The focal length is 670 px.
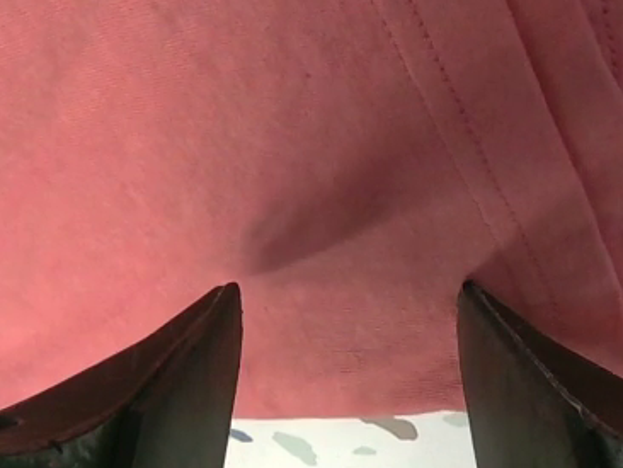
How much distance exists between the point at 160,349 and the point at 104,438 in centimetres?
3.4

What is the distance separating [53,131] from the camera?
0.148 m

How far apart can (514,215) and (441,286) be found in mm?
27

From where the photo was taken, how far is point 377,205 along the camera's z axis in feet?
0.443

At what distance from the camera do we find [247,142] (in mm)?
134

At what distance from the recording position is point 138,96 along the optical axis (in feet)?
0.440

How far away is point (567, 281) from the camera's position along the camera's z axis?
131 millimetres

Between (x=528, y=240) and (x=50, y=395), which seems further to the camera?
(x=528, y=240)

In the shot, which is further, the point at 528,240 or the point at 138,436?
the point at 528,240

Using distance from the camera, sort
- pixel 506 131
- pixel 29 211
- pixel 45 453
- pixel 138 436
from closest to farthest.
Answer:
pixel 45 453 → pixel 138 436 → pixel 506 131 → pixel 29 211

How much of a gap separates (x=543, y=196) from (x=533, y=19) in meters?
0.034

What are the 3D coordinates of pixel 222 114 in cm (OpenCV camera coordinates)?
(-1.7, -2.3, 13.1)

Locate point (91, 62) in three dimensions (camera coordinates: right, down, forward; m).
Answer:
(-0.043, -0.034, 0.132)

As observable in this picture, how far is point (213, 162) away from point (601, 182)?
7.6 cm

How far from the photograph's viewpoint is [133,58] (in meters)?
0.128

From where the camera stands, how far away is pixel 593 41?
0.100 m

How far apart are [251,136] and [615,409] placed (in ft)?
0.272

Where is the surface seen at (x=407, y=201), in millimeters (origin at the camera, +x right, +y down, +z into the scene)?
(19, -6, 132)

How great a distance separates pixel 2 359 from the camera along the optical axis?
225 millimetres

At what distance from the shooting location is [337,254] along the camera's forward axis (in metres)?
0.148

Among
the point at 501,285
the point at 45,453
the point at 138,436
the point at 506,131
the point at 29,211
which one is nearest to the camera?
the point at 45,453

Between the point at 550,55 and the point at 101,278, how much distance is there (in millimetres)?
125

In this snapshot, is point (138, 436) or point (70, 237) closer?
point (138, 436)
